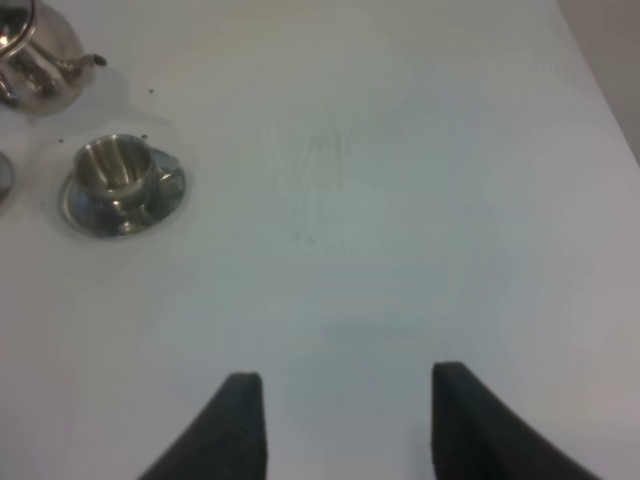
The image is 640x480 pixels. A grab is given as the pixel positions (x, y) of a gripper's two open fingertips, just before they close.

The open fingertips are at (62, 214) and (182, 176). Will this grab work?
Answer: Yes

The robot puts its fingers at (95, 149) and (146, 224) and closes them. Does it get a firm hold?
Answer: Yes

